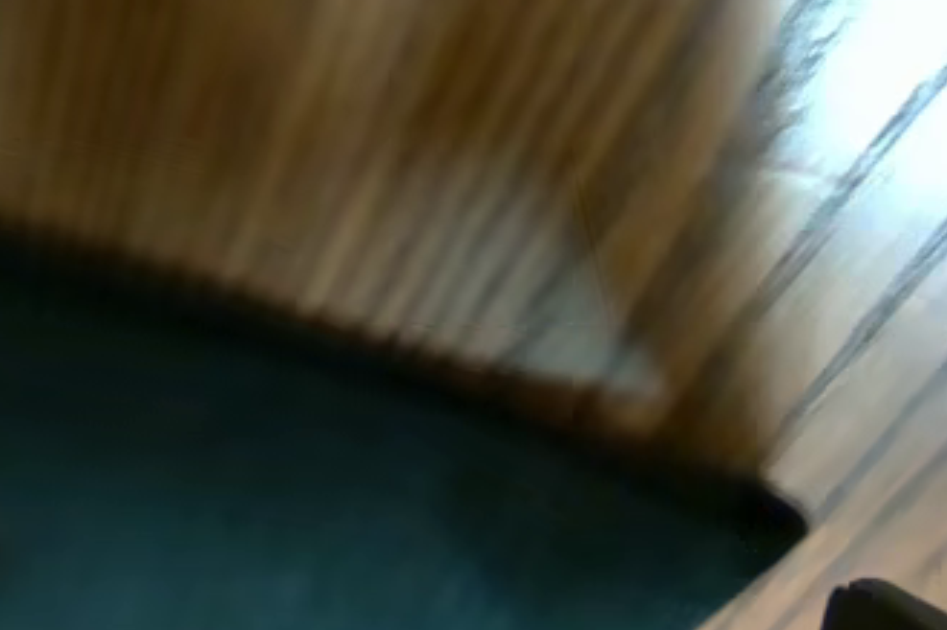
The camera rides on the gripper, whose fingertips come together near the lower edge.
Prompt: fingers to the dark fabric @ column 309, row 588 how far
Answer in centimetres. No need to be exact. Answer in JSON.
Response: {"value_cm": 2}

